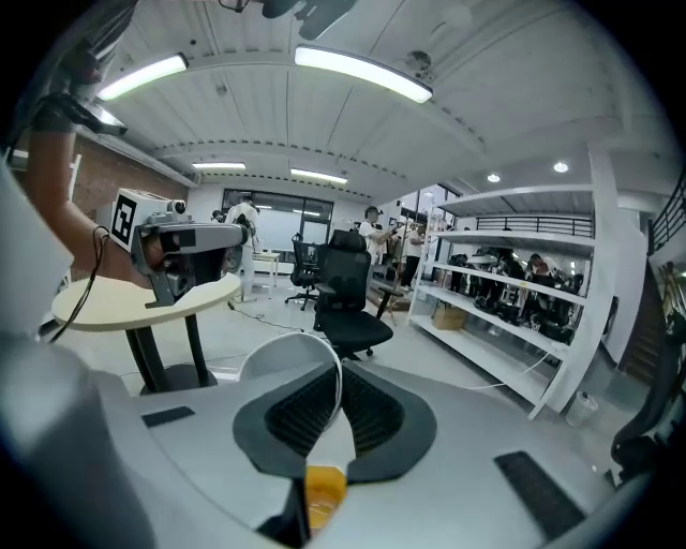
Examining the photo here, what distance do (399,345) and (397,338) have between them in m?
0.190

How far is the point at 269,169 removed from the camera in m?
3.785

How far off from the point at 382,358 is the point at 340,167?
396.9 centimetres

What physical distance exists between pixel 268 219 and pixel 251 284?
322.8cm

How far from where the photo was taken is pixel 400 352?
1.795 meters

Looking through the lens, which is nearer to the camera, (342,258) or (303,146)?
(342,258)

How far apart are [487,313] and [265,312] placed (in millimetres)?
2911

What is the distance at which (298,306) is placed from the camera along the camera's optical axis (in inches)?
111.27

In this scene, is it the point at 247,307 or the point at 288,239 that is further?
the point at 288,239

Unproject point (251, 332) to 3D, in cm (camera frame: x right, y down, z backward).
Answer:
(-105.3, 60.3, -173.1)

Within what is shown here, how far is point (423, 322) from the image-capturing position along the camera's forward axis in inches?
92.72

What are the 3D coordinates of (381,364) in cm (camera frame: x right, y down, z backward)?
(42.2, 84.8, -154.2)

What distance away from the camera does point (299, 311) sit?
260.4 cm

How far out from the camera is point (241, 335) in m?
1.635

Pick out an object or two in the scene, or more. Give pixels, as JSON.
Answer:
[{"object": "yellow bin", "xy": [324, 490]}]

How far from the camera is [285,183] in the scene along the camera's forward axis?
462.9cm

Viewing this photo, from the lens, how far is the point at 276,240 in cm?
510.6

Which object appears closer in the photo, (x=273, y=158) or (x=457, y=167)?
(x=457, y=167)
